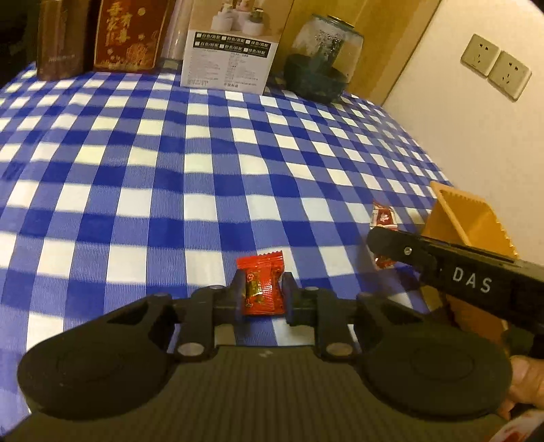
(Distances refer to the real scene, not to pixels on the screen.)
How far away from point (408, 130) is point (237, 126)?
1.569ft

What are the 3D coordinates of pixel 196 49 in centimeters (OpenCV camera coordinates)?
(-9.6, -23.1, 29.3)

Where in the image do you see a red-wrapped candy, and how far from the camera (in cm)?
(261, 287), 14.9 cm

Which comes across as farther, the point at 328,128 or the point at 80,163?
the point at 328,128

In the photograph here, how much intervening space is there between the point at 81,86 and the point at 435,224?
1.601 feet

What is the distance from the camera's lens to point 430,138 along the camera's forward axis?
0.482 metres

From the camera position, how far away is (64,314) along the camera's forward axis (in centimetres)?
10.9

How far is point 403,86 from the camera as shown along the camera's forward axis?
53.9cm

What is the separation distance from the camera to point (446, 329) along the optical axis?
5.7 cm

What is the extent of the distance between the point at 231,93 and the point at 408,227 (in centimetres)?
30.9

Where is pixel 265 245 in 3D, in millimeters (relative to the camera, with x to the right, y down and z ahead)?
(1, 24, 196)

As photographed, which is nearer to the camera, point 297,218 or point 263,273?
point 263,273

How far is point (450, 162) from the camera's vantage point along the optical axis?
0.438 meters

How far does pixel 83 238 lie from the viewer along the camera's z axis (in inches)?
5.72

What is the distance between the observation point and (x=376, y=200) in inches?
11.36

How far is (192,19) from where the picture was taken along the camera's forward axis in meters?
0.257

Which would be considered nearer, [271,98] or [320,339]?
[320,339]

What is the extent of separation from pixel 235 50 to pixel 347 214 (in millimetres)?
271
